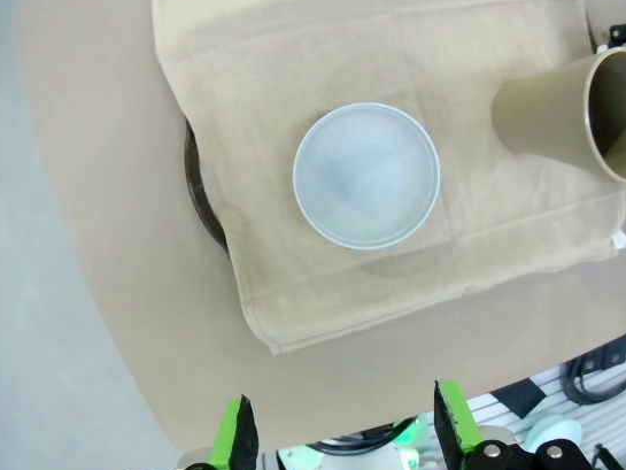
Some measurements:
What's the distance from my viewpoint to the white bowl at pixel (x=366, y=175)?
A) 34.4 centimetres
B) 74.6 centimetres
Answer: A
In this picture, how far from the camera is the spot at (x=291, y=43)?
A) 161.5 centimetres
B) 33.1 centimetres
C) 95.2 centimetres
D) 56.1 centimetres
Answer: B
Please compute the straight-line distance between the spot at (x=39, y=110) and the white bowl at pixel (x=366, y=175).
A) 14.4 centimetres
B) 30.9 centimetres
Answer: B
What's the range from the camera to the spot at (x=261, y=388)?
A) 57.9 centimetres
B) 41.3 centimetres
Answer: B
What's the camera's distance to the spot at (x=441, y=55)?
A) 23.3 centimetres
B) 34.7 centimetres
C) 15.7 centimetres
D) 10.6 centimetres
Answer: B
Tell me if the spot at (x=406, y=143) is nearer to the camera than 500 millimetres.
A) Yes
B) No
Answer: A
